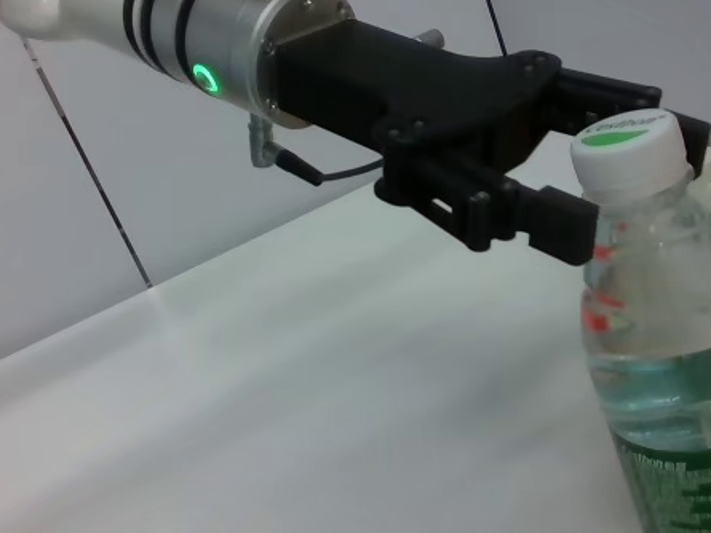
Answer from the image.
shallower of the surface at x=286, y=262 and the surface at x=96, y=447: surface at x=96, y=447
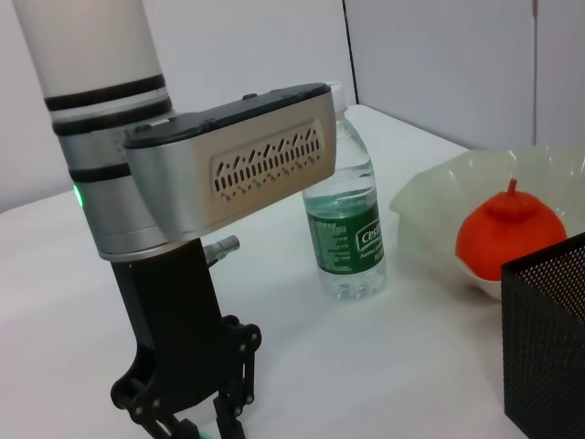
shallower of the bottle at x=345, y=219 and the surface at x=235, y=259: bottle at x=345, y=219
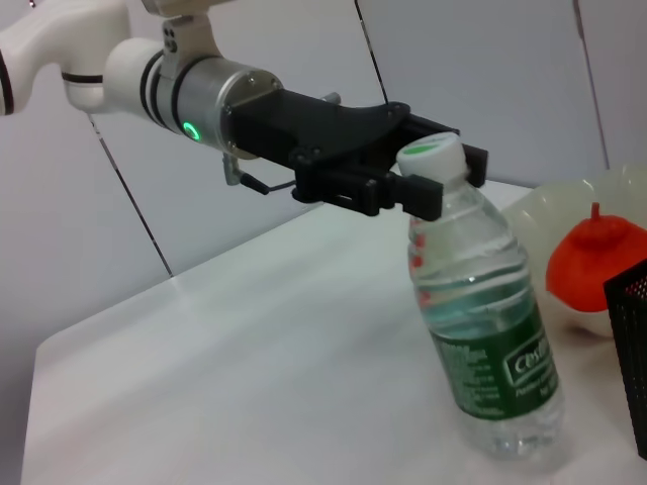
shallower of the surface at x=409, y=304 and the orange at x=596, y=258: orange at x=596, y=258
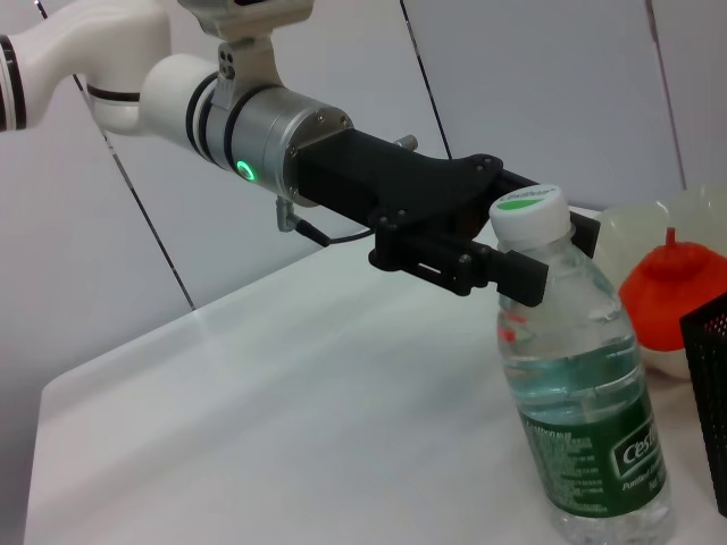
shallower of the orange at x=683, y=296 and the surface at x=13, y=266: orange at x=683, y=296
